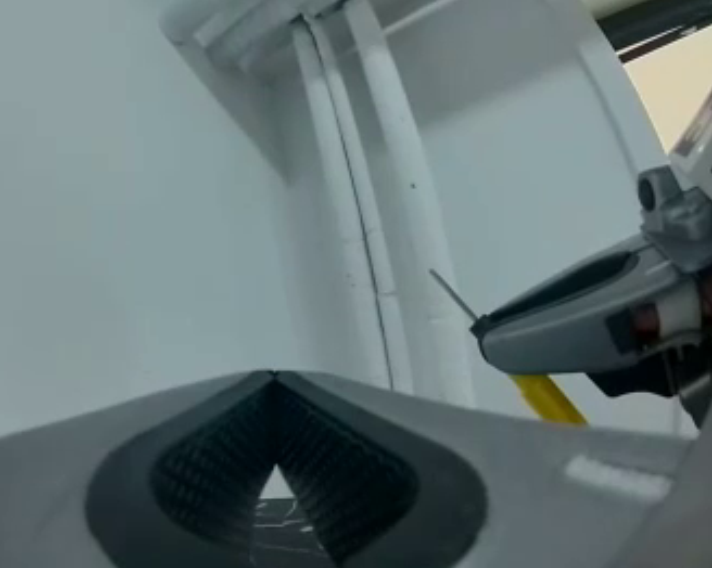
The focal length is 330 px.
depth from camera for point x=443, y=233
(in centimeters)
approx. 74.7 cm

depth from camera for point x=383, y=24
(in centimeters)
approx. 89.9 cm

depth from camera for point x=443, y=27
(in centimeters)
approx. 83.9 cm

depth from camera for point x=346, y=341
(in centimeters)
approx. 105.7 cm

